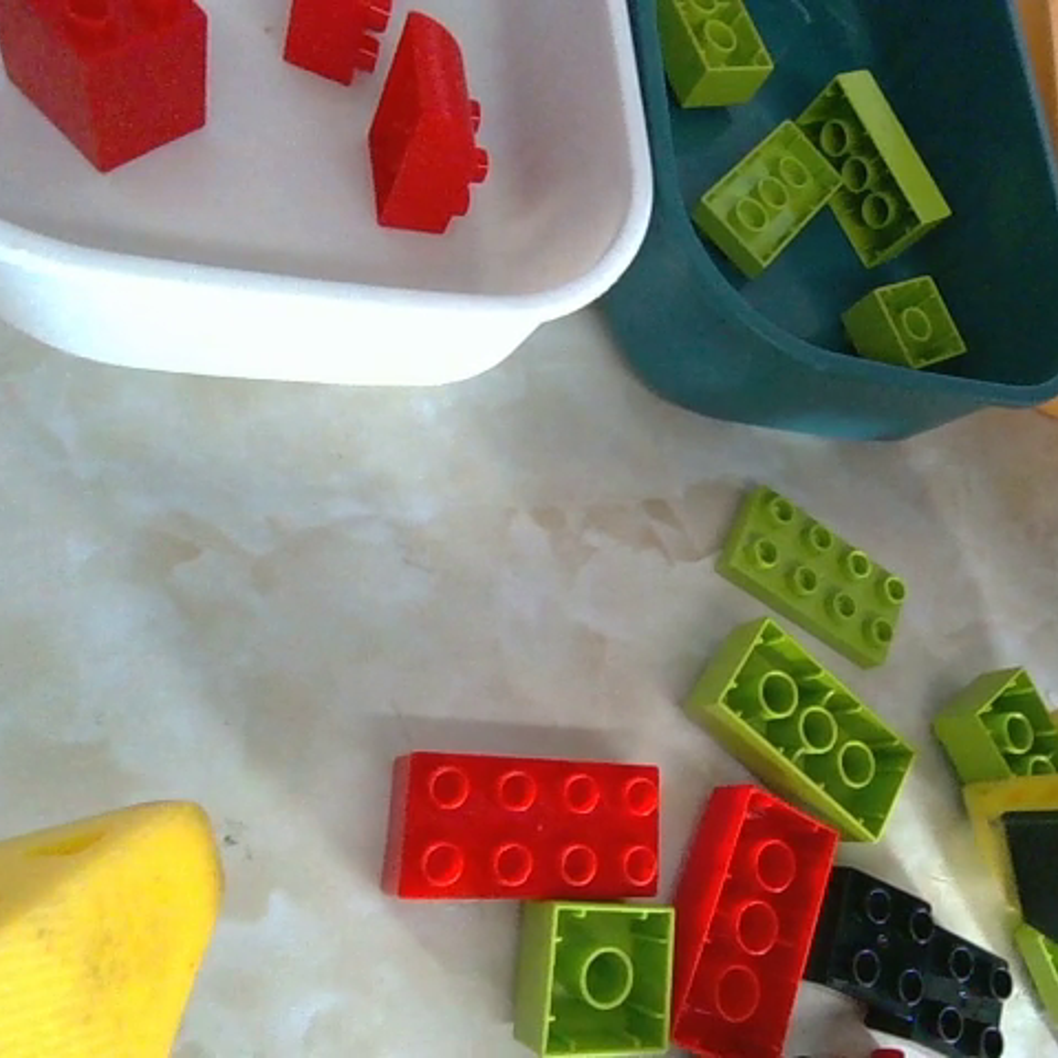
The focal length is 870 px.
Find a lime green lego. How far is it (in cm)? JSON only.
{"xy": [596, 959], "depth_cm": 20.3}
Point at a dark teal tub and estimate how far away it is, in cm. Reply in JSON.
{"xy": [732, 347], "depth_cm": 23.0}
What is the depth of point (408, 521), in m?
0.230
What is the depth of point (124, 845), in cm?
7.9
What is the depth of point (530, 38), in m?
0.264
